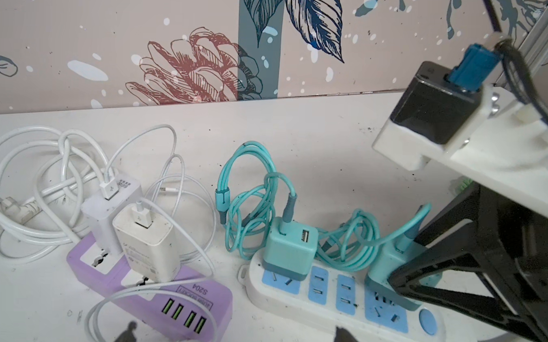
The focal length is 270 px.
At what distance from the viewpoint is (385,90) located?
69.0 centimetres

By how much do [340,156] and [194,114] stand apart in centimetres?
25.8

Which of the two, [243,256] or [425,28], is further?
[425,28]

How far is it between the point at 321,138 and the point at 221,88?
231 mm

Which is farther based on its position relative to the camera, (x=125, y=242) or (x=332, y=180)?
(x=332, y=180)

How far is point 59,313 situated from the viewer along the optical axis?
0.216 m

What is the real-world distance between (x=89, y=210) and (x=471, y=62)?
0.865ft

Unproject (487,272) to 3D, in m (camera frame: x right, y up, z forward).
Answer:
(0.111, -0.051, 0.162)

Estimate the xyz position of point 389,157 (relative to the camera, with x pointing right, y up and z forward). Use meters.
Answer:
(0.066, 0.007, 0.173)

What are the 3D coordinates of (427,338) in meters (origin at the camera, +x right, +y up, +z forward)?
(0.121, -0.127, 0.235)

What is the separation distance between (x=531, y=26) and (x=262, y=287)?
814mm

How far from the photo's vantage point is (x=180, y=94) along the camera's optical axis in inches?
21.22

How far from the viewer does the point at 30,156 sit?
0.351 metres

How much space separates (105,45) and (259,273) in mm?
453

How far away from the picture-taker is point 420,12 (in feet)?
1.990

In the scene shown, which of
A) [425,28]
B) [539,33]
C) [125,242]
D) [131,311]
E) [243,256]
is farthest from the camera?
[539,33]

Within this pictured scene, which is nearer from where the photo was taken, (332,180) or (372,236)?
(372,236)

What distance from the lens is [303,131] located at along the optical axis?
0.488 meters

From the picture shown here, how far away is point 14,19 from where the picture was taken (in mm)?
384

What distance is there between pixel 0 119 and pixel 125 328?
436 millimetres

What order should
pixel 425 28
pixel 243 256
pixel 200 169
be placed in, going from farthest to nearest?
pixel 425 28, pixel 200 169, pixel 243 256

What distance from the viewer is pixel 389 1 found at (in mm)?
574

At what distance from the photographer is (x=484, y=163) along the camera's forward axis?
15.3cm
